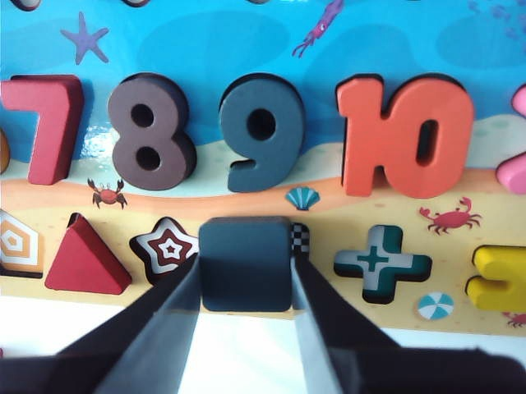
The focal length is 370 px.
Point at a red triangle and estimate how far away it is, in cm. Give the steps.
Pixel: (85, 266)
Edge pixels: (59, 248), (130, 277)
Size in pixels = √((130 - 59)² + (277 - 248)²) = 77 px
Actual size ≈ 3.1 cm
Distance = focal length × actual size / size in pixels = 370 × 3.1 / 77 = 14.9 cm
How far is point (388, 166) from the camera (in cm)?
11.9
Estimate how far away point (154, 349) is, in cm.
8.2
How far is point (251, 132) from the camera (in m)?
0.121
